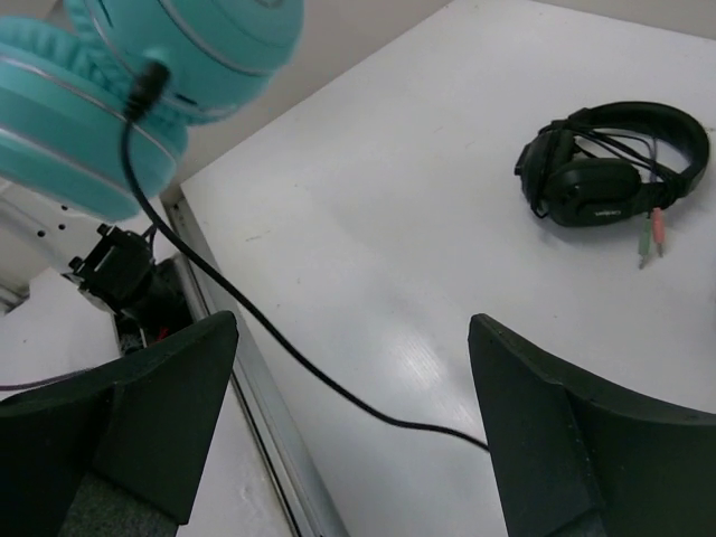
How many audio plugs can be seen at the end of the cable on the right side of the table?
Two plugs
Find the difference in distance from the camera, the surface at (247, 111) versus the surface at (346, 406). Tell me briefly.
About 36.1 centimeters.
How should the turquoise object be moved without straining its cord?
Hold it by its body rather than the cord, and keep the cord slack as you move it.
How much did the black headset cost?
Can't tell from the photo
